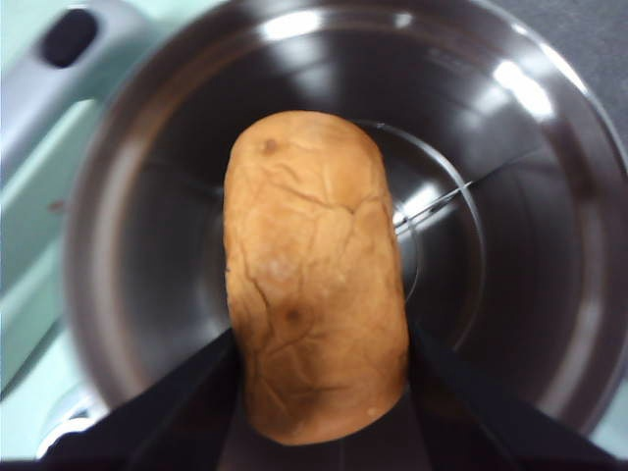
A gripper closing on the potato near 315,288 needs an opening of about 4.2 cm.
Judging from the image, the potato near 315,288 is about 7.9 cm long.
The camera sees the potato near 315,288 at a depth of 9.9 cm.
